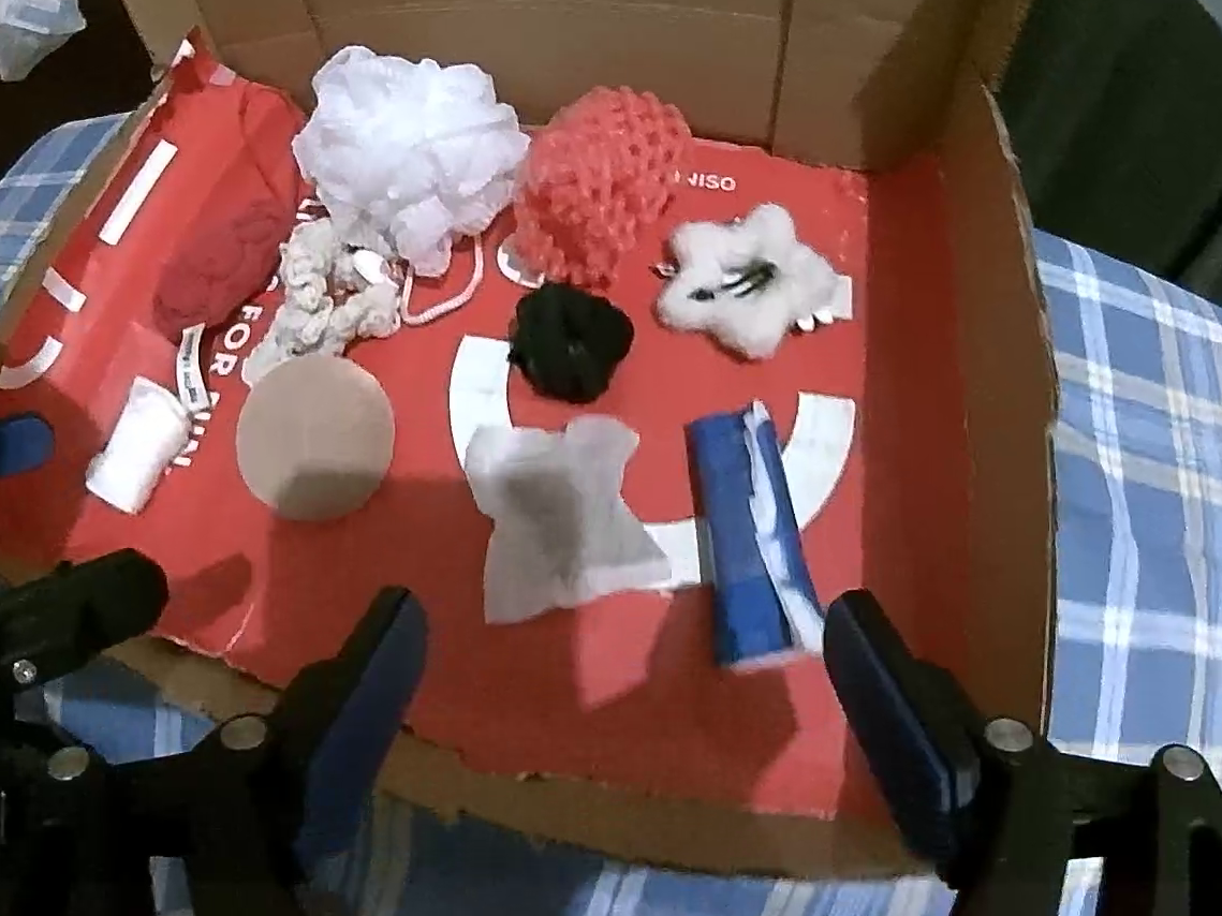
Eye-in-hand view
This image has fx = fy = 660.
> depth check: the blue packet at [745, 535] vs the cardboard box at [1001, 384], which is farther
blue packet
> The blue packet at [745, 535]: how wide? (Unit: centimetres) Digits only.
2.9
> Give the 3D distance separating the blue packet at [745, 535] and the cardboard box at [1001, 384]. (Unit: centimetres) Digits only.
8.3
